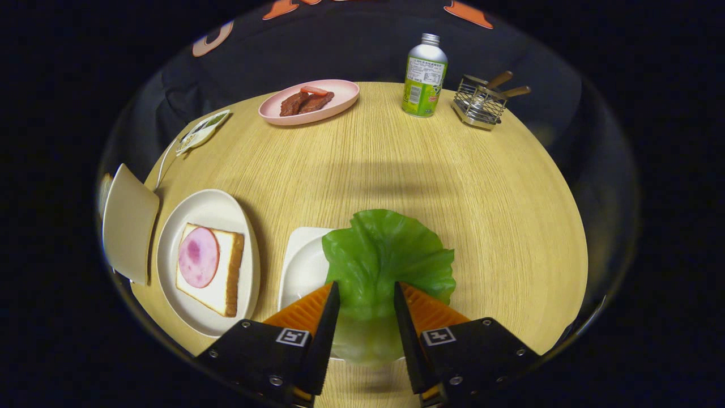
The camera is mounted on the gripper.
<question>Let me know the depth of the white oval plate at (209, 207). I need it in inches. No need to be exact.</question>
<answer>7 inches</answer>
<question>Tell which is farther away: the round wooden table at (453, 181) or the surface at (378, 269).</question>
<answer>the round wooden table at (453, 181)</answer>
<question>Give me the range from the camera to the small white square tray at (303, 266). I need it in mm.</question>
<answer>163 millimeters</answer>
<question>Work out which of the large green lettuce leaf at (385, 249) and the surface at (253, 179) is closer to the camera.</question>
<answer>the large green lettuce leaf at (385, 249)</answer>
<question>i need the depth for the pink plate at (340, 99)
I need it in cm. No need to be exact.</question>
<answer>31 centimeters</answer>
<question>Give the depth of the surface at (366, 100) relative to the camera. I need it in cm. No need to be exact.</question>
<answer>32 centimeters</answer>
